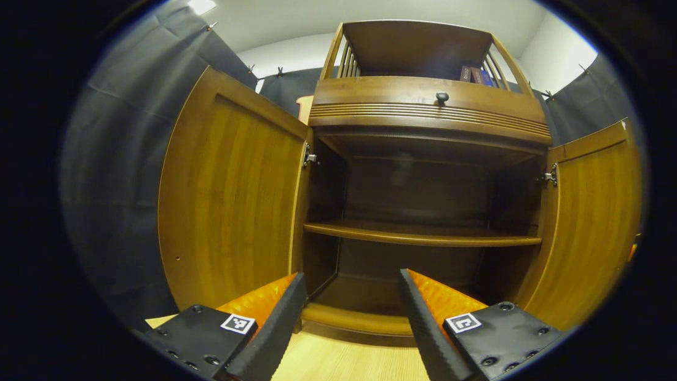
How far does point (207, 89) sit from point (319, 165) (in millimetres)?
339

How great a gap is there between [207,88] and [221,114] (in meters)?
0.047

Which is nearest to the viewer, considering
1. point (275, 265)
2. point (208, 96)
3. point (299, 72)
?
point (208, 96)

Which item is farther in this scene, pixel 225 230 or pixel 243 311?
pixel 225 230

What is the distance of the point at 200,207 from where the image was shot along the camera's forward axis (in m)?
0.201

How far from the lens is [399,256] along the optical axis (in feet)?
2.210

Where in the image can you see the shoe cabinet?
(426,145)

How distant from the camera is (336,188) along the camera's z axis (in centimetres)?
63.9

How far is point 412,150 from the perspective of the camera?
509 mm

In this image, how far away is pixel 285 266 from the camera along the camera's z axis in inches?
14.87

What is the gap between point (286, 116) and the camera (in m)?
0.330

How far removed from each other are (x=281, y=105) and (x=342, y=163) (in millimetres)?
720

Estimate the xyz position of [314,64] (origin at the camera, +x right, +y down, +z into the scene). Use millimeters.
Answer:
(-182, -980, 1087)

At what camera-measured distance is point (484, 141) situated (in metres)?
0.305

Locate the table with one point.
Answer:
[340,370]

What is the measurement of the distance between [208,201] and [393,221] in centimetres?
60.8

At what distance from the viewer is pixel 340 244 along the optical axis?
28.71 inches

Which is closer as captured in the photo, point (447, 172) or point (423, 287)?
point (423, 287)

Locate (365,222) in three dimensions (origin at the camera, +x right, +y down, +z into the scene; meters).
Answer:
(0.080, 0.109, 0.578)
